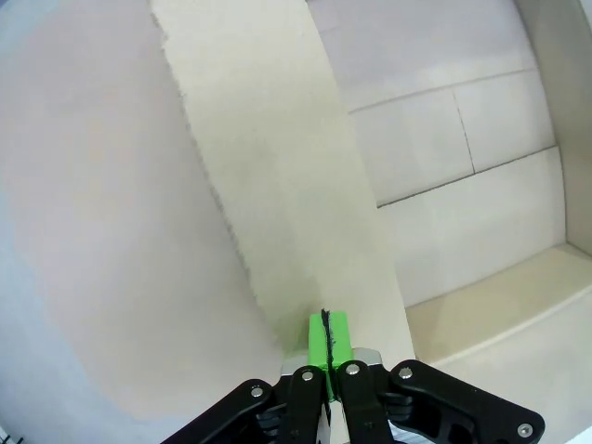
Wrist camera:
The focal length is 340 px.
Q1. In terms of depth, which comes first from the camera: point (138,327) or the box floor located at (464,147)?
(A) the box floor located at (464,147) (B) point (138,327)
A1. A

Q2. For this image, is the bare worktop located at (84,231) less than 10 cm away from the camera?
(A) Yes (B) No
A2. B

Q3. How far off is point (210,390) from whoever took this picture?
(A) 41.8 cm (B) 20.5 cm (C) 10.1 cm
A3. A

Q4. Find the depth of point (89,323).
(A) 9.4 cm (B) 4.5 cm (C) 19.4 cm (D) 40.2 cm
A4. D

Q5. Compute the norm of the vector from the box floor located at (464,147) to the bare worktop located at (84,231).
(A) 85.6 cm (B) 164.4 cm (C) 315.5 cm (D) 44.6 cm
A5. D

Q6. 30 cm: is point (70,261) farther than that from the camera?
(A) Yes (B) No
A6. A

